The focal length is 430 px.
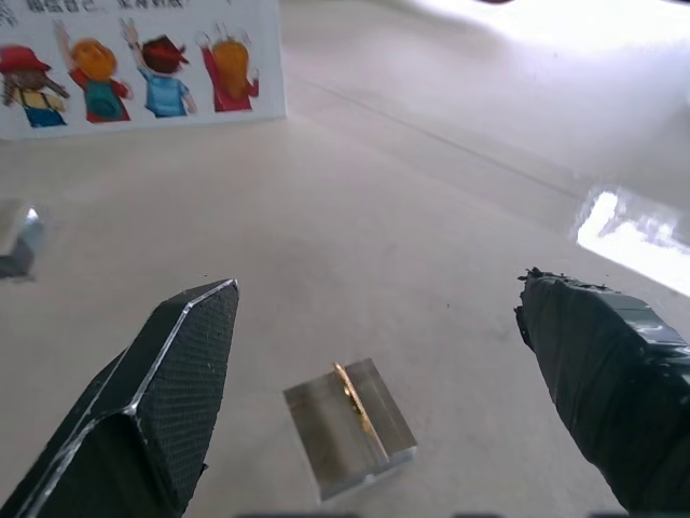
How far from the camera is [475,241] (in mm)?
193

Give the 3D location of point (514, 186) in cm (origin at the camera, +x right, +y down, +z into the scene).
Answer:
(9.3, -3.8, 22.2)

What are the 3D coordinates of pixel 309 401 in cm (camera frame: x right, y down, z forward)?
(-0.9, 4.5, 13.6)

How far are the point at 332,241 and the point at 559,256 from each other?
0.100 metres

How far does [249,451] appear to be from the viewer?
12.8cm

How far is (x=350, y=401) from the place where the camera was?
0.132m

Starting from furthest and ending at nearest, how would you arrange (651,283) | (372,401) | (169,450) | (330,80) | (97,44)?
1. (330,80)
2. (97,44)
3. (651,283)
4. (372,401)
5. (169,450)

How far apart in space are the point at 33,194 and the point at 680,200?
325 mm

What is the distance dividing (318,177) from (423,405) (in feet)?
0.435

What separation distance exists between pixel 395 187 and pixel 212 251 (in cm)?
9.7

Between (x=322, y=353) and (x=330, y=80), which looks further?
(x=330, y=80)

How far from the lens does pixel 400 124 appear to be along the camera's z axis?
26.5 cm

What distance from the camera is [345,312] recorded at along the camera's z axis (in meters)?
0.166

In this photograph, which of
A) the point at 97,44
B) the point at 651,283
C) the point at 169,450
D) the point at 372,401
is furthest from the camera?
the point at 97,44

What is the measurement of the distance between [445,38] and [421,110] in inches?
5.10

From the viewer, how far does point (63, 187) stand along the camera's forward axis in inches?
8.53

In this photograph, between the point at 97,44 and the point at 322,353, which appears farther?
the point at 97,44

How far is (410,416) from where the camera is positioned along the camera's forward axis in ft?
0.445

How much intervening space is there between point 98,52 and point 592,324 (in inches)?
10.01

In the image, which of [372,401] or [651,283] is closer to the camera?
[372,401]

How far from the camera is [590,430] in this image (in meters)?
0.073

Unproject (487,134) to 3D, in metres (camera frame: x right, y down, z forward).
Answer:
(0.091, -0.076, 0.257)

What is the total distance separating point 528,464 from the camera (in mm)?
125
